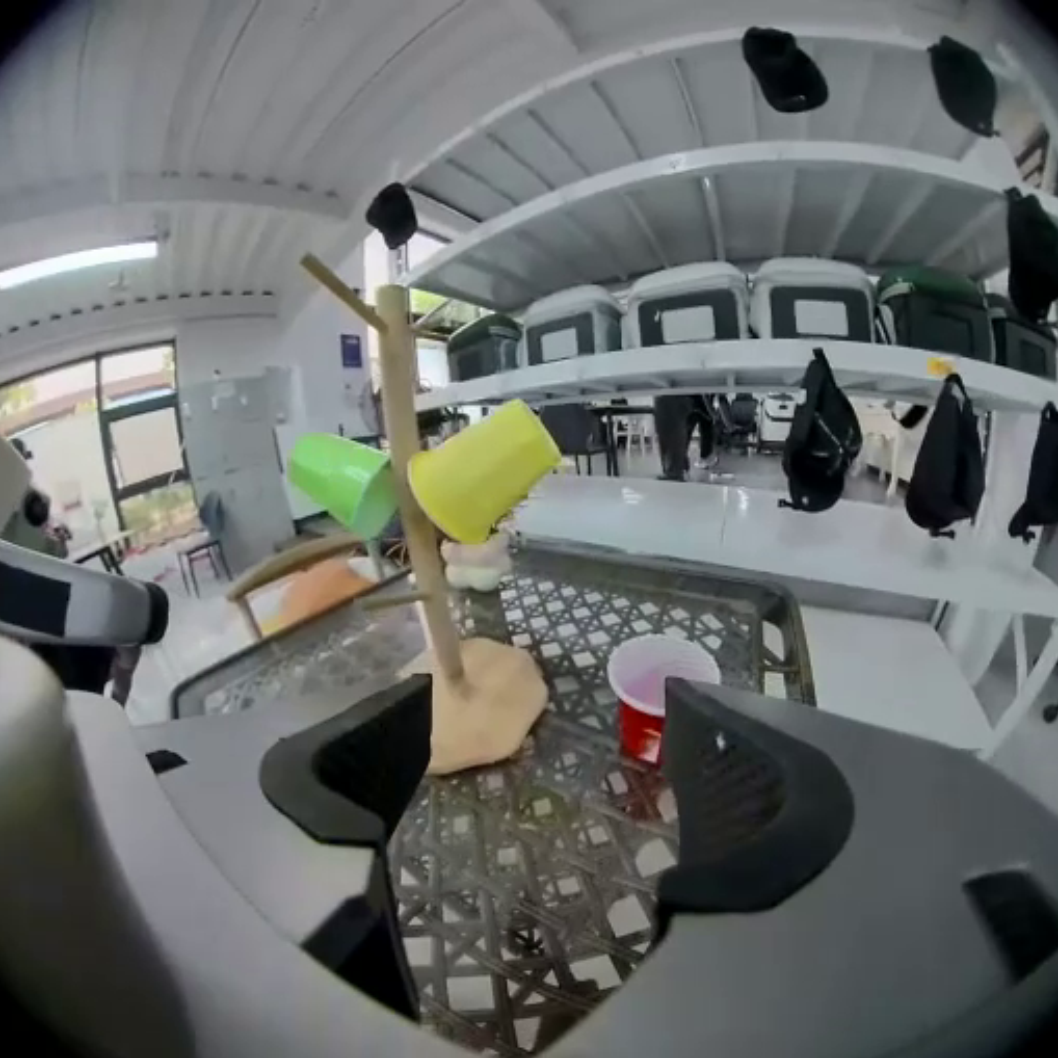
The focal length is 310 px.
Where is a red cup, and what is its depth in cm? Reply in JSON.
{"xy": [641, 666], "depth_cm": 20.5}
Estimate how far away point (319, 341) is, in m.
3.102
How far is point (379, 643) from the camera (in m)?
0.376
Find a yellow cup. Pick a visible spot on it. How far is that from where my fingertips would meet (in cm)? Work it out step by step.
Where the fingertips would meet: pixel (523, 677), depth ≈ 10.7 cm
Yellow cup: pixel (470, 483), depth ≈ 17.1 cm
Ahead = object depth - fingertip depth = 17.1 - 10.7 = 6.4 cm
Right of the fingertips ≈ -3.3 cm
Down from the fingertips ≈ -7.9 cm
Straight-line distance = √(ahead² + right² + down²) = √(6.4² + (-3.3)² + (-7.9)²) = 10.7 cm
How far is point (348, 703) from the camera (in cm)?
27.6
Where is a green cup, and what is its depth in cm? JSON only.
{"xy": [350, 479], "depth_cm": 19.0}
